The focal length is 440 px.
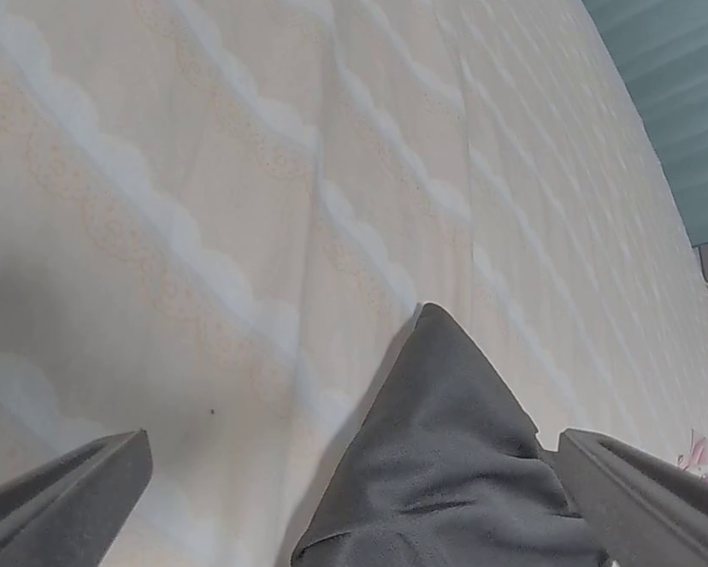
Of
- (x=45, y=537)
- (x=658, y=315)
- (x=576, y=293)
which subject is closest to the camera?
(x=45, y=537)

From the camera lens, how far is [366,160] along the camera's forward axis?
0.756ft

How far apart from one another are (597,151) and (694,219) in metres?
1.460

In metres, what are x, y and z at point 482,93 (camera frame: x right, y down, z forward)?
(0.112, -0.162, 0.354)

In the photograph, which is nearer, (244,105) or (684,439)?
(244,105)

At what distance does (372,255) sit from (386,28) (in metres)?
0.166

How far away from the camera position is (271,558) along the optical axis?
0.152m

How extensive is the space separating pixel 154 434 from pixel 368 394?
9.7cm

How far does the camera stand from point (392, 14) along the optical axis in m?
0.278

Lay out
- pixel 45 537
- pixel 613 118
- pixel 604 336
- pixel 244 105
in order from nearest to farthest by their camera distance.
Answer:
pixel 45 537, pixel 244 105, pixel 604 336, pixel 613 118

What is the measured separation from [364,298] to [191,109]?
11.5cm

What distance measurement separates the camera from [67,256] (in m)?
0.125

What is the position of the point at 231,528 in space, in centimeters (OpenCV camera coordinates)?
(-4.2, 8.7, 14.5)

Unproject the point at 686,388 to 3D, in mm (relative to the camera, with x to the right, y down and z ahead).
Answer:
(661, 228, 765)

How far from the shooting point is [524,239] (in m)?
0.343

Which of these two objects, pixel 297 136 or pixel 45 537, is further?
pixel 297 136

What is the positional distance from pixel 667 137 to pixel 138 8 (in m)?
1.817

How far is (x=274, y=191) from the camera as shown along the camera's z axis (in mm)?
185

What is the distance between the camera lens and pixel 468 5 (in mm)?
384

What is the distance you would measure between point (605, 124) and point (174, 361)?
79.6 centimetres

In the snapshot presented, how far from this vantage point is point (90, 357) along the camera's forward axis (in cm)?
12.6

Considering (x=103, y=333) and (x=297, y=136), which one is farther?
(x=297, y=136)

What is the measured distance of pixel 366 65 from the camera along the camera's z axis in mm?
246
